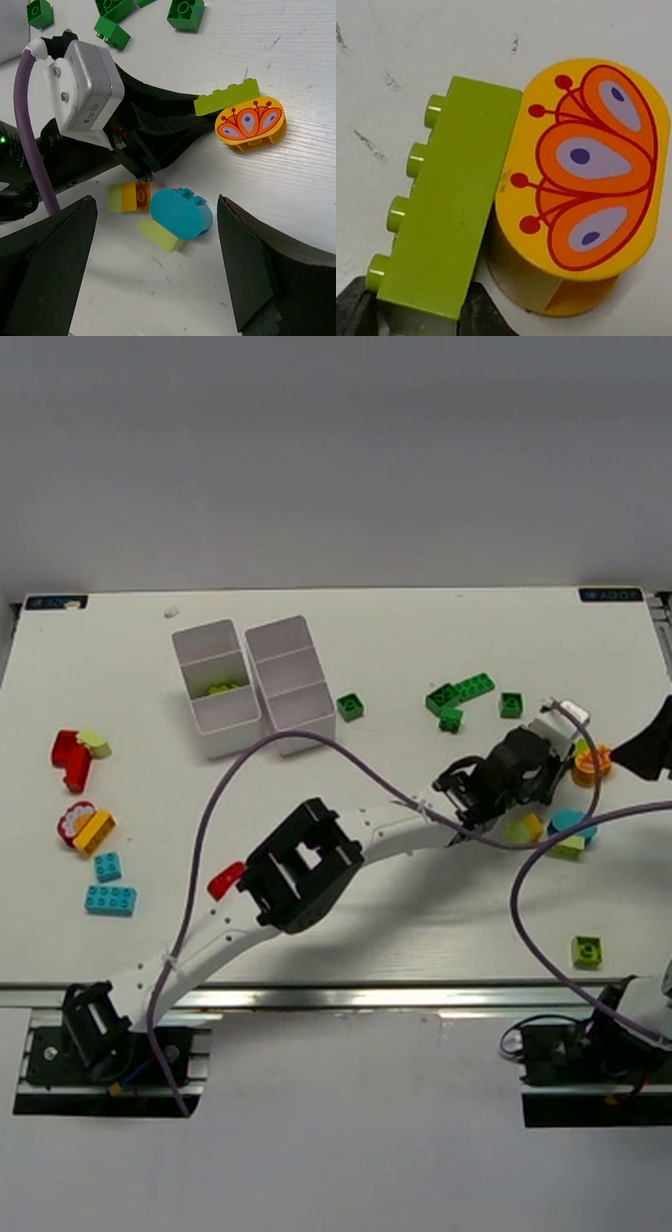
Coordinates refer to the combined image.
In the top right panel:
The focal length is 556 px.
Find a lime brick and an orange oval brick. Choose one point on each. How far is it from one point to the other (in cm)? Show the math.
Lime brick: pixel (448, 191), depth: about 13.2 cm
Orange oval brick: pixel (592, 177), depth: about 13.3 cm
Offset in the image plane: about 3.5 cm
Depth offset = 13.3 - 13.2 = 0.1 cm
Distance = sqrt(offset in the image plane^2 + depth offset^2) = sqrt(3.5^2 + 0.1^2) = 3.5 cm
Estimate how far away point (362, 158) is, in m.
0.169
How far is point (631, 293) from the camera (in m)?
0.160
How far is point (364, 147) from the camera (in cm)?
17.0
